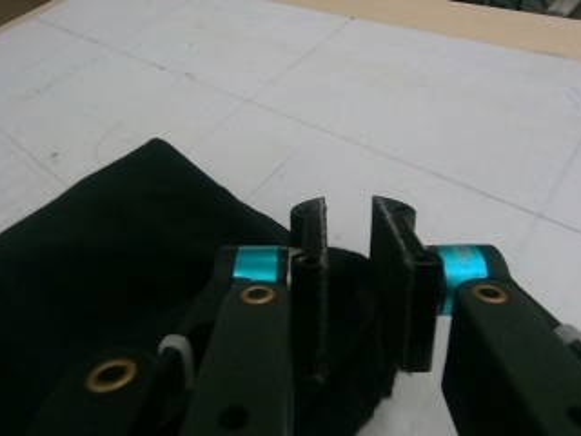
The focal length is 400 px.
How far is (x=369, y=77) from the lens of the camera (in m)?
0.276

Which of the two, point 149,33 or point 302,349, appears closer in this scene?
point 302,349

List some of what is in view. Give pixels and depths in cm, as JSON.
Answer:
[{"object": "cloth", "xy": [88, 273], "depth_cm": 19.6}]

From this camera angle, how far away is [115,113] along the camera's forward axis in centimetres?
31.5

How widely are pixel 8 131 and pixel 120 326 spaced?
242 millimetres

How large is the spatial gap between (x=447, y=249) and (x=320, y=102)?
0.206 meters

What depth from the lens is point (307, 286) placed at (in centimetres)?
7.8

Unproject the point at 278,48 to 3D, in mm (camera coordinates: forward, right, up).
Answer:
(328, -9, 141)

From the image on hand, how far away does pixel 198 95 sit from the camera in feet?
1.007

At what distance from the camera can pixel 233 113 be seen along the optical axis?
0.282 meters

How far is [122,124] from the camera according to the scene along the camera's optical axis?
0.303 m

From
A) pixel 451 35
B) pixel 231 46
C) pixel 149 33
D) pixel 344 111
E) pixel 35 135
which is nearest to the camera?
pixel 344 111

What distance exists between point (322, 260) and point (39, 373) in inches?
6.26

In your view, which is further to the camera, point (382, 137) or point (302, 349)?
point (382, 137)

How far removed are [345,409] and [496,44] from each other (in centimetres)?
26.6

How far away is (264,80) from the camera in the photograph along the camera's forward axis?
0.300 m

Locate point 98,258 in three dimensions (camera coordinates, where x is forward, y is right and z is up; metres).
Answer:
(0.199, -0.094, -0.020)

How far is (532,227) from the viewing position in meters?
0.176
